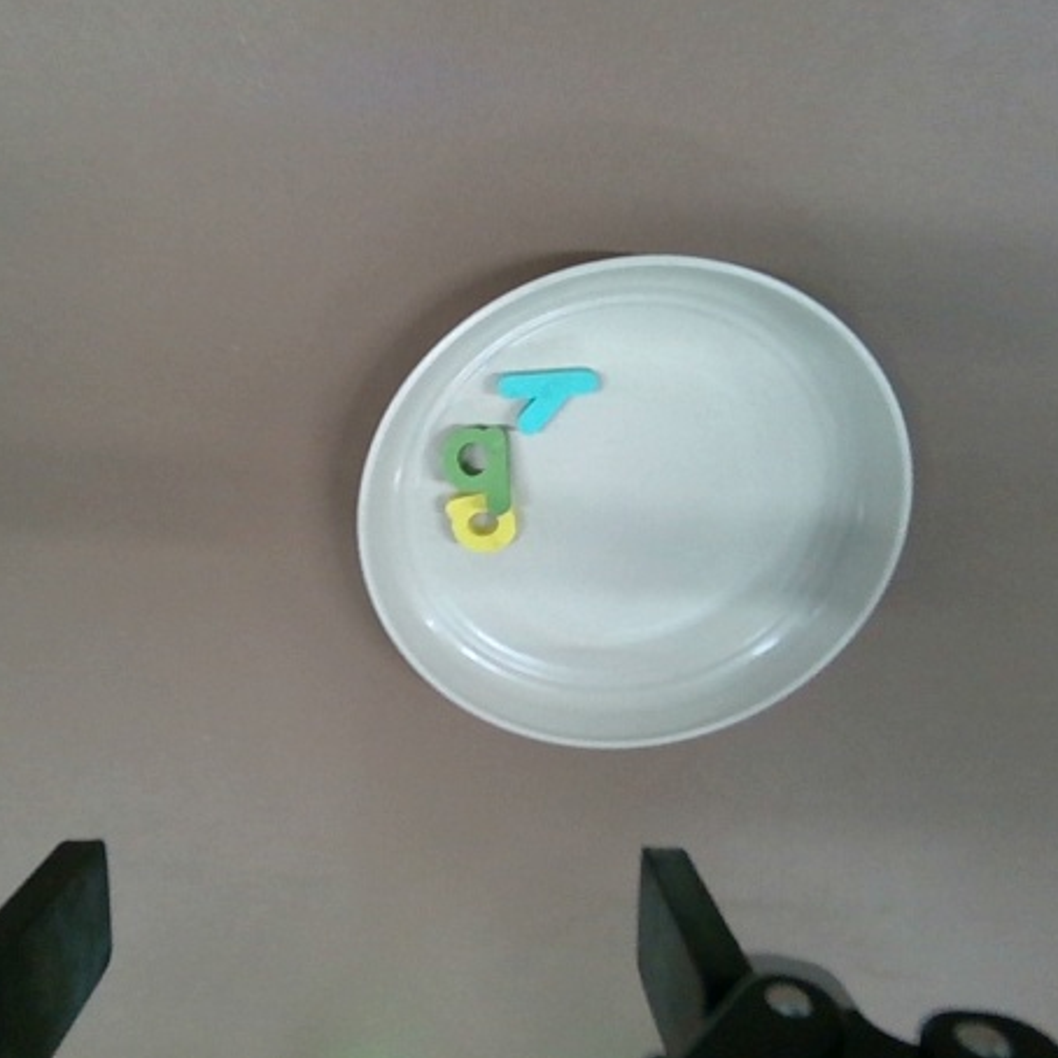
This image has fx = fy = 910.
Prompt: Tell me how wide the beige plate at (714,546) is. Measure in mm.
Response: 196

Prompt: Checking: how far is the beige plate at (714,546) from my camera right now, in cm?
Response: 35.0

